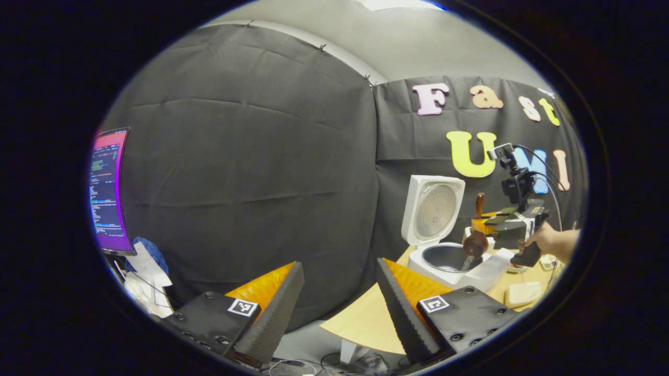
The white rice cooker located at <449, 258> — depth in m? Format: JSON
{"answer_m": 0.496}
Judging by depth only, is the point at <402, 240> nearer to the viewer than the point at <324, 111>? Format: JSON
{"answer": false}
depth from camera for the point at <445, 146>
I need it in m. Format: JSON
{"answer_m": 0.923}
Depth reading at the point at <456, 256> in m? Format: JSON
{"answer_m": 0.477}
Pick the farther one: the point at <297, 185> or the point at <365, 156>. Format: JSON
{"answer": "point at <365, 156>"}
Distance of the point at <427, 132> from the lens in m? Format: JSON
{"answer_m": 1.006}
